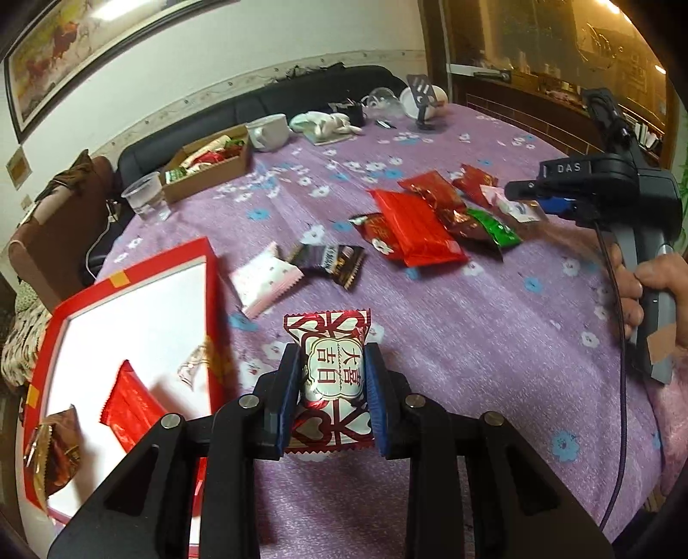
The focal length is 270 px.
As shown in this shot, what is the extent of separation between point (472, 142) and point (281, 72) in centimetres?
144.1

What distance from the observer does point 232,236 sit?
281mm

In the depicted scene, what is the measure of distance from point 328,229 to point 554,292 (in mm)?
217

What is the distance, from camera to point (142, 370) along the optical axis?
0.548 feet

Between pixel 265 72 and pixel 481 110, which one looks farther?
pixel 265 72

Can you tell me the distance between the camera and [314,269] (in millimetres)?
202

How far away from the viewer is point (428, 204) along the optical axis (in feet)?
0.791

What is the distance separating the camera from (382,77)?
1.234 meters

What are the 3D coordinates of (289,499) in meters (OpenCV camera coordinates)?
(-0.022, 0.114, 0.103)

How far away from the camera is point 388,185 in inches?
11.79

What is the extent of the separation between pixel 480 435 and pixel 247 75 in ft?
5.889

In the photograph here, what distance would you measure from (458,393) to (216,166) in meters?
0.453

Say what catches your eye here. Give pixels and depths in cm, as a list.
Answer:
- cloth [494, 326]: 15.6 cm
- red-and-white candy packet [333, 379]: 10.3 cm

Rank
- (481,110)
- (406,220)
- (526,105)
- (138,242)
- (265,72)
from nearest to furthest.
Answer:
(406,220) → (138,242) → (526,105) → (481,110) → (265,72)

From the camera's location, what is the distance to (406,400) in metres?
0.077

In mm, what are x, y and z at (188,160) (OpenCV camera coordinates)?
(-344, -294, 526)

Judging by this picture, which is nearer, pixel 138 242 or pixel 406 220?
pixel 406 220

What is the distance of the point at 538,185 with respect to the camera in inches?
6.16
